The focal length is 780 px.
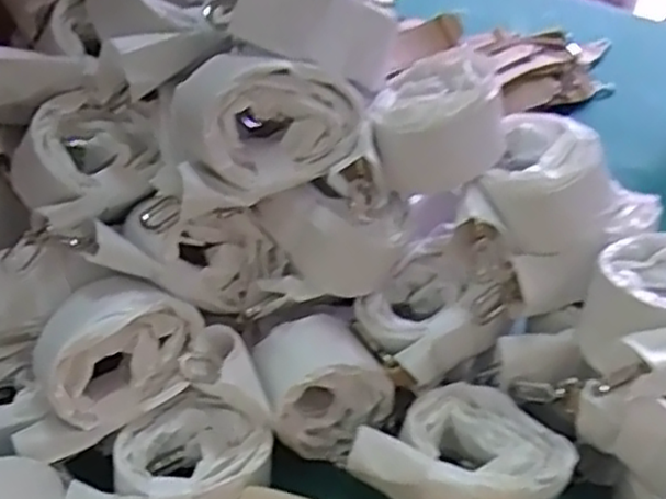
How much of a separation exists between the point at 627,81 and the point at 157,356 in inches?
30.93

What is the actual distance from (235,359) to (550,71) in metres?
0.611

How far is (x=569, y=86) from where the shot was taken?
0.903m

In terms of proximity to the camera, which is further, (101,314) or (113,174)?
(113,174)

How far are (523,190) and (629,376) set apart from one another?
0.368 feet

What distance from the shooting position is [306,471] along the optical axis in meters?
0.475

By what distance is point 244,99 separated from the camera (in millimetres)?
403

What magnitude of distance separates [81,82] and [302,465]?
265 millimetres

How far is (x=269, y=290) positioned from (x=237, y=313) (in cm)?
3.0

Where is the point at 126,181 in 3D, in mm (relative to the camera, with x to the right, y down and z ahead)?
(-123, -41, 458)

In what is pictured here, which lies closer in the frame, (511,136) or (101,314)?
(101,314)

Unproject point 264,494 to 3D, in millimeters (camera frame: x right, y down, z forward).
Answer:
(-37, 134, 427)

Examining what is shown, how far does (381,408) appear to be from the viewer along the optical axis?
0.486 meters

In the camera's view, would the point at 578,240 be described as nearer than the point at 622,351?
No

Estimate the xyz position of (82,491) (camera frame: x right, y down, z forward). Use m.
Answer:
(-0.134, 0.130, 0.412)

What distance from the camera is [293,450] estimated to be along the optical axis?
0.470 meters

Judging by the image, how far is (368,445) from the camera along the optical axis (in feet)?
1.420

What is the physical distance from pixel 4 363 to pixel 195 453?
5.45 inches

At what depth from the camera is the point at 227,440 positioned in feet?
1.457

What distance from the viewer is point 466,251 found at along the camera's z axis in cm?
45.2

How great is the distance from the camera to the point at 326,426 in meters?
0.479
